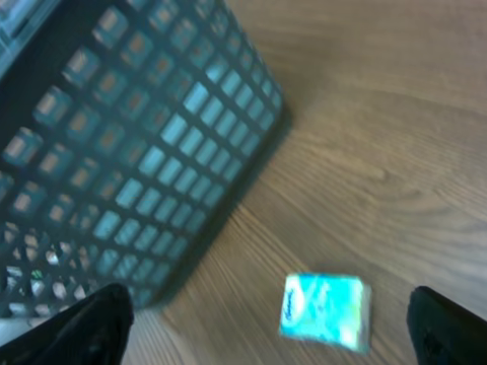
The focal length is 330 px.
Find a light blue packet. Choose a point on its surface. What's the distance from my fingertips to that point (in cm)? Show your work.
Where the fingertips would meet: at (271, 302), depth ≈ 9.5 cm
Light blue packet: at (326, 305), depth ≈ 27.3 cm
Forward = object depth - fingertip depth = 27.3 - 9.5 = 17.8 cm
Right of the fingertips ≈ 4.5 cm
Down from the fingertips ≈ 6.9 cm
Straight-line distance = sqrt(forward^2 + right^2 + down^2) = sqrt(17.8^2 + 4.5^2 + 6.9^2) = 19.6 cm
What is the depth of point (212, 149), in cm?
34.8
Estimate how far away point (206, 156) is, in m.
0.35
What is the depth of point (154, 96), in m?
0.28
